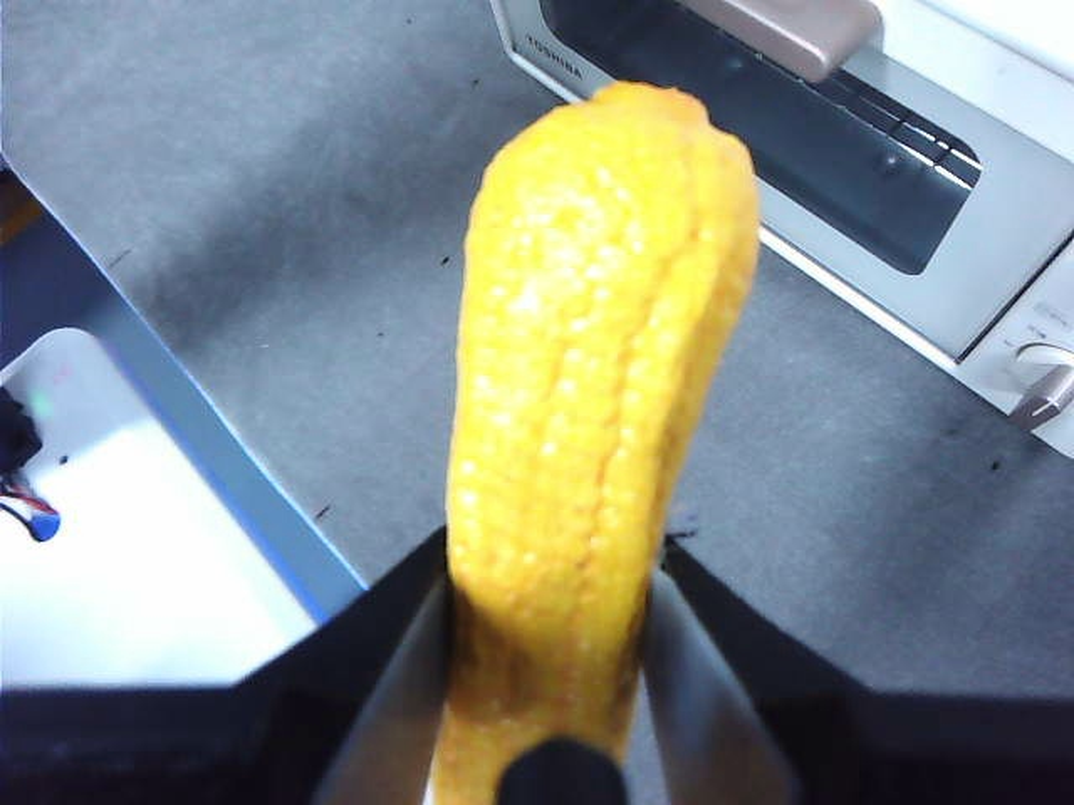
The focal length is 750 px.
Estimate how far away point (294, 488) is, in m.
0.407
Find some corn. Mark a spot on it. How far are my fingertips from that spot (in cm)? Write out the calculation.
Where the fingertips would meet: at (549, 545), depth ≈ 13.4 cm
Corn: at (588, 384), depth ≈ 9.2 cm
Forward = object depth − fingertip depth = 9.2 − 13.4 = -4.2 cm
Right of the fingertips ≈ 0.5 cm
Down from the fingertips ≈ -2.8 cm
Total distance = √(forward² + right² + down²) = √((-4.2)² + 0.5² + (-2.8)²) = 5.1 cm
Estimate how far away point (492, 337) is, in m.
0.094
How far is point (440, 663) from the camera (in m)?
0.112
